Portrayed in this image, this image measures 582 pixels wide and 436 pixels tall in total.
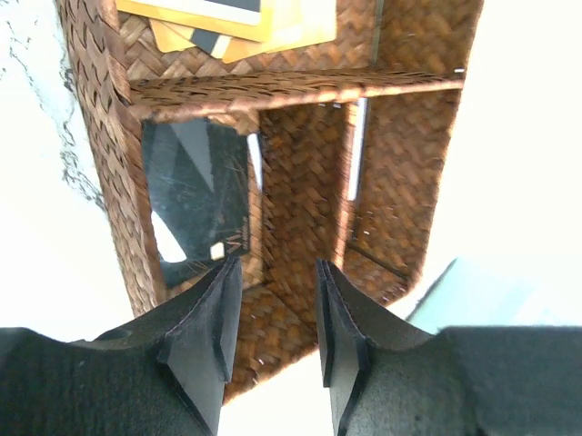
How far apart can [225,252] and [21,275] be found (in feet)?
0.370

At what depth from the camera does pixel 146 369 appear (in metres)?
0.063

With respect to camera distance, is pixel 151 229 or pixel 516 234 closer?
pixel 151 229

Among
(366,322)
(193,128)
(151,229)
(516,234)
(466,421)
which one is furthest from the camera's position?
(516,234)

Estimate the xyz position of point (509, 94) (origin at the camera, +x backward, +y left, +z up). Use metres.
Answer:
(-0.413, -0.253, 0.150)

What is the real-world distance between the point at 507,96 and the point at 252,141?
34.9 centimetres

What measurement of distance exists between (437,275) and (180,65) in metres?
0.431

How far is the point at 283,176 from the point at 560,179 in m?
0.397

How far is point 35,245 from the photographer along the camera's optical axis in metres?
0.174

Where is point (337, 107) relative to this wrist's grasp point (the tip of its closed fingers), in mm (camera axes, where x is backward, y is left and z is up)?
(-16, -27, 72)

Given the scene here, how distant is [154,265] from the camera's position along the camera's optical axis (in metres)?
0.130

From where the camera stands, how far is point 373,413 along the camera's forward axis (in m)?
0.066

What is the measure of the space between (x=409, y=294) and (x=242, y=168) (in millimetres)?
155

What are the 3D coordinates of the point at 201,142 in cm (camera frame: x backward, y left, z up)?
(-20.3, 5.3, 4.6)

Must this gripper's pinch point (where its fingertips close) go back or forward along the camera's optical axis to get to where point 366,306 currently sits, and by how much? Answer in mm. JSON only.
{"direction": "back", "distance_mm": 57}

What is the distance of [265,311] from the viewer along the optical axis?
0.251 meters

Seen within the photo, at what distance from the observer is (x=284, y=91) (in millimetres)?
144

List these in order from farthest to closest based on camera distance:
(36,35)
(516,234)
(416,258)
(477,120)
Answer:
(516,234) → (477,120) → (416,258) → (36,35)

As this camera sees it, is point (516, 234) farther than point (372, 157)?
Yes

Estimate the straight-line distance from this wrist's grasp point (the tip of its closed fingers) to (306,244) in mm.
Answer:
69

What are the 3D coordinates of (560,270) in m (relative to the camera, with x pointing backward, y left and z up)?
(-0.512, -0.387, -0.069)

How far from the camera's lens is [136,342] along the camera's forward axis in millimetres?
64

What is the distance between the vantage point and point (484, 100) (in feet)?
1.255

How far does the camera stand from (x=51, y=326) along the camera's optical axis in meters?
0.194

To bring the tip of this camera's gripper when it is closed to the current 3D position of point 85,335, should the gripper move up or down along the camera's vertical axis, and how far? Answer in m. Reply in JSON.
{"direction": "down", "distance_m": 0.048}

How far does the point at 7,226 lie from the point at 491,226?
1.902 feet
